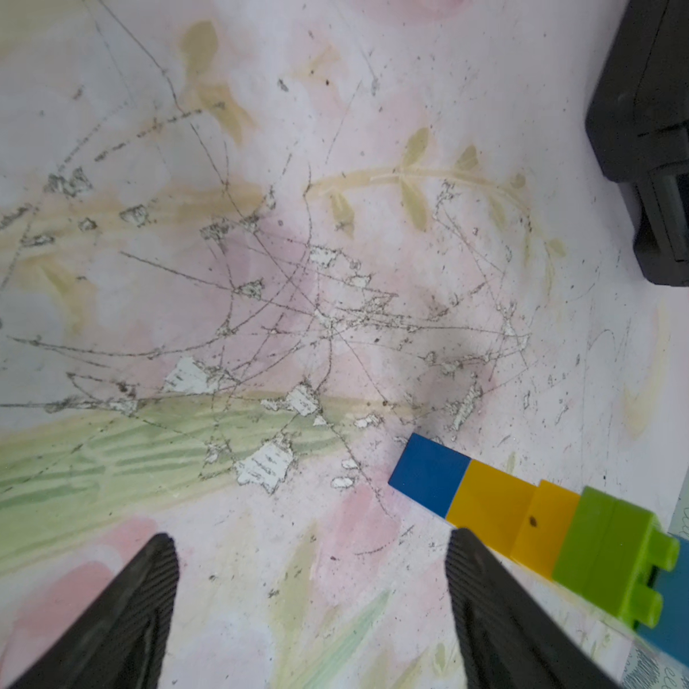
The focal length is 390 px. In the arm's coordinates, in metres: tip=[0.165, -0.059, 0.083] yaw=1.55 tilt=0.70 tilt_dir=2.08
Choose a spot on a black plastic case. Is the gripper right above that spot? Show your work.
Black plastic case: pixel (678, 123)
Where the gripper would land: (204, 449)
Offset right in the image ≈ 0.313 m
Offset up in the image ≈ 0.160 m
Image right, in the arm's axes = (cos(yaw), sin(yaw)) = (cos(1.55), sin(1.55)) = (0.021, 1.000)
Image up, in the arm's axes = (-sin(yaw), cos(yaw)) = (-1.000, 0.021)
Move = offset right × image right + offset up × image up = 0.313 × (0.021, 1.000) + 0.160 × (-1.000, 0.021) = (-0.153, 0.316) m
Target = tip + move = (0.165, -0.059) + (-0.153, 0.316) = (0.012, 0.257) m
Distance to move = √((-0.153)² + 0.316²) = 0.351 m
Lined up (within 0.02 m)? 0.351 ≥ 0.02, so no
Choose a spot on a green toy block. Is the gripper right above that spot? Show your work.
Green toy block: pixel (616, 544)
Where the gripper would land: (204, 449)
Offset right in the image ≈ 0.089 m
Offset up in the image ≈ -0.013 m
Image right, in the arm's axes = (cos(yaw), sin(yaw)) = (cos(1.55), sin(1.55)) = (0.021, 1.000)
Image up, in the arm's axes = (-sin(yaw), cos(yaw)) = (-1.000, 0.021)
Move = offset right × image right + offset up × image up = 0.089 × (0.021, 1.000) + (-0.013) × (-1.000, 0.021) = (0.015, 0.089) m
Target = tip + move = (0.165, -0.059) + (0.015, 0.089) = (0.180, 0.030) m
Distance to move = √(0.015² + 0.089²) = 0.090 m
Lined up (within 0.02 m)? 0.090 ≥ 0.02, so no
